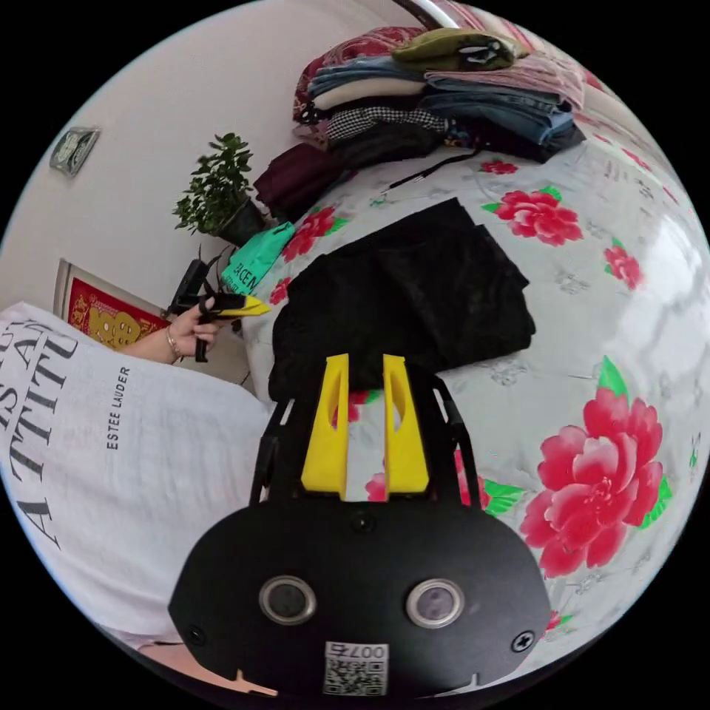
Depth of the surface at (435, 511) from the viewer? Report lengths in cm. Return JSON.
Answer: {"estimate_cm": 4.5}
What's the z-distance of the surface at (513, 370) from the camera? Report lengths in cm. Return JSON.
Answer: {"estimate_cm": 19.3}
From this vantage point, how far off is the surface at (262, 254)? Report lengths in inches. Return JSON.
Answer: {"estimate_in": 23.3}
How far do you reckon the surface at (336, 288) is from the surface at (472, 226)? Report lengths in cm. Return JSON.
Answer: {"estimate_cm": 26.2}
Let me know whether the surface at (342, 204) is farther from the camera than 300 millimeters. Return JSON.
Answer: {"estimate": true}
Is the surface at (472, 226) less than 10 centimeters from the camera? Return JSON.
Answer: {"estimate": false}
